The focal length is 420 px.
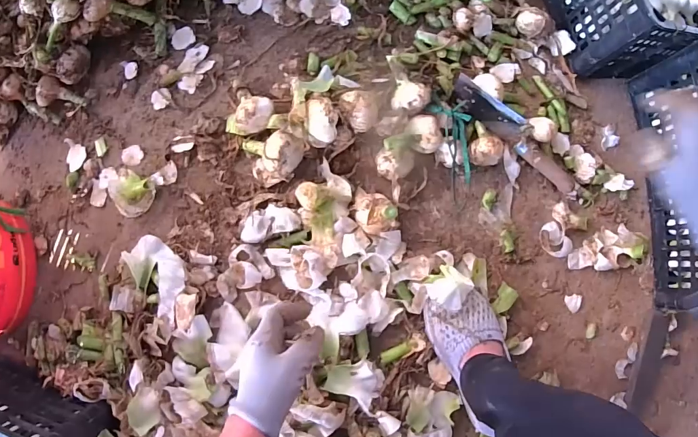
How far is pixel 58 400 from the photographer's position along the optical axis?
0.43 metres

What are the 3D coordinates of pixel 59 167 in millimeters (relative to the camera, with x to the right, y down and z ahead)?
(-439, -93, 521)

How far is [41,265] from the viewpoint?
506 millimetres

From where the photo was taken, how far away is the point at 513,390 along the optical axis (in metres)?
0.34

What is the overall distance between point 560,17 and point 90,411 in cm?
91.9

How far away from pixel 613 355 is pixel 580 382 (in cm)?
7.8

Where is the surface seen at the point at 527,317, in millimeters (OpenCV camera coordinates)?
(260, 140, 556)

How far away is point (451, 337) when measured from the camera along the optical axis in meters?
0.51

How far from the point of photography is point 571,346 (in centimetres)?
56.3

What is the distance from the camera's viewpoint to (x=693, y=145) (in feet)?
0.96

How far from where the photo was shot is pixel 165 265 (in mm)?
500

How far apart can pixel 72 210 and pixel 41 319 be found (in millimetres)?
169

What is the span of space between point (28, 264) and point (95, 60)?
0.32 meters

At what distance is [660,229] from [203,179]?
0.72m

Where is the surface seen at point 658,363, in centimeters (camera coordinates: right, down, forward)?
(54.4, 23.9, 55.1)

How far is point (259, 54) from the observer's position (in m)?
0.56

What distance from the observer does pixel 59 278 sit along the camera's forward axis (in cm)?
51.1
